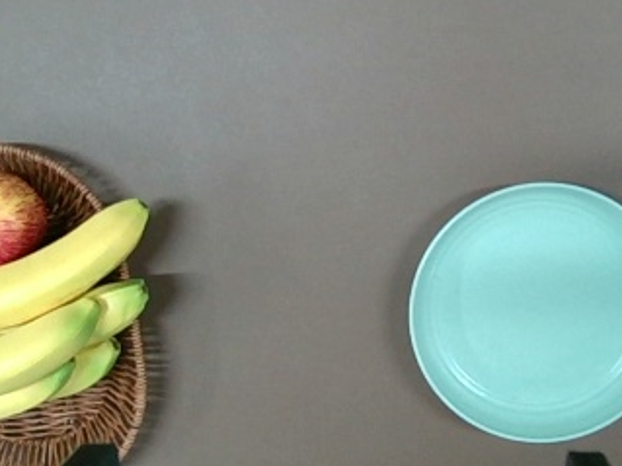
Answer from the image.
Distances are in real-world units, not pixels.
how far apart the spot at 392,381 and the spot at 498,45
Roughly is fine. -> 271 millimetres
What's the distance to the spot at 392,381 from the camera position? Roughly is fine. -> 596 millimetres
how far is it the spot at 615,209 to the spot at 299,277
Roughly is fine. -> 244 millimetres
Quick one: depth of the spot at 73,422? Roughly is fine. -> 625 millimetres
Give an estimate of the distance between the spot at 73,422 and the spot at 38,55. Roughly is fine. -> 287 millimetres
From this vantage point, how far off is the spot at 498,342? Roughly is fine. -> 577 millimetres
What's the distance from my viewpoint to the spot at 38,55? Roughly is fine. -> 589 millimetres
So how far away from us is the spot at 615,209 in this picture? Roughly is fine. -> 535 millimetres
